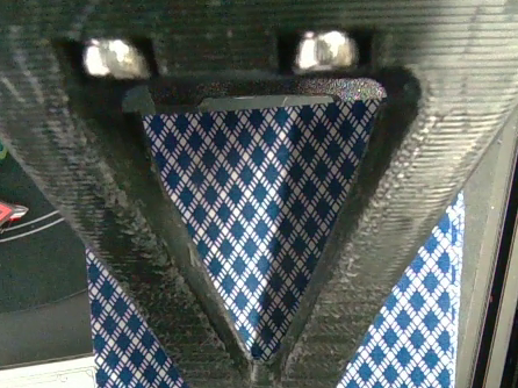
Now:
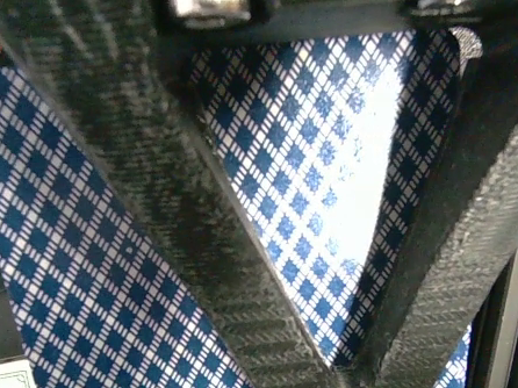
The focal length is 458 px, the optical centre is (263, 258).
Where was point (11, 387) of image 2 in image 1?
[80, 381]
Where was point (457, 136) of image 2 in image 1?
moved
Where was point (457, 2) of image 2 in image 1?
moved
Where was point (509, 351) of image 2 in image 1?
out of view
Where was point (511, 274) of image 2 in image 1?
out of view
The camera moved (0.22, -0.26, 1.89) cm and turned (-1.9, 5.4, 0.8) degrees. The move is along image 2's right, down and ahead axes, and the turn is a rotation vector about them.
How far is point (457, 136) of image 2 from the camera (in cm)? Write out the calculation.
In image 1: it moved, so can't triangulate
Estimated depth ≈ 4.8 cm
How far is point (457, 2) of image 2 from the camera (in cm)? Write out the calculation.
In image 1: it moved, so can't triangulate
Estimated depth ≈ 3.6 cm
